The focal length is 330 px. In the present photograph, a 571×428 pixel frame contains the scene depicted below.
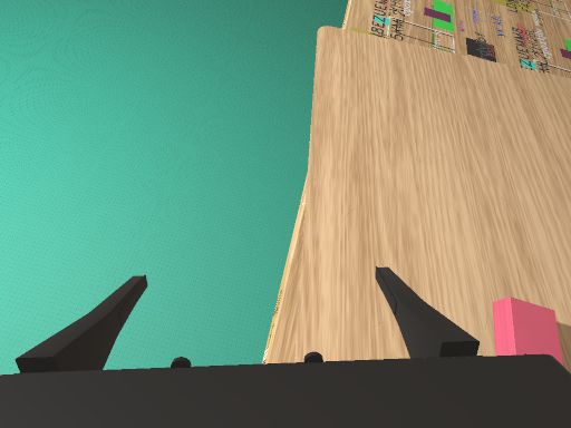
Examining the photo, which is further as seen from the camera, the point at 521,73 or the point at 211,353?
the point at 211,353

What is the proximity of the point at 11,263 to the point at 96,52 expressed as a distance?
0.978m

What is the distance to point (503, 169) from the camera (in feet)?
1.087

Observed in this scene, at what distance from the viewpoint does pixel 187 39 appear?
1.593 m

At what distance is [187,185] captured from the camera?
1.206 metres

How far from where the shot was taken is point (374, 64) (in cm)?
38.1

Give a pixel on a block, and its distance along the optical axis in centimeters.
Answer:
(524,329), 23.1 centimeters

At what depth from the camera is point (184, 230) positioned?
3.678 feet

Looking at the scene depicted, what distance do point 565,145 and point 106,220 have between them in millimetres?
1165

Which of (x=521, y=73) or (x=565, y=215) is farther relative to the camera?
(x=521, y=73)

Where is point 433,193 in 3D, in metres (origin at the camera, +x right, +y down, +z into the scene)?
(0.135, -0.019, 0.302)

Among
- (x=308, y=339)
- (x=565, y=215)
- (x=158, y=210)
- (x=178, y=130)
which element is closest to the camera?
(x=308, y=339)

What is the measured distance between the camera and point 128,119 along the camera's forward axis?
1306 mm

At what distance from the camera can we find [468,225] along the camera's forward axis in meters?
0.290

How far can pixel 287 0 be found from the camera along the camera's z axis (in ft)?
6.219

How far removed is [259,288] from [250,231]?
20.5 centimetres

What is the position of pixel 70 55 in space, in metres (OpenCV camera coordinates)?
(-0.925, -0.685, 1.421)

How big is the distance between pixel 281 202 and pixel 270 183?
92 mm
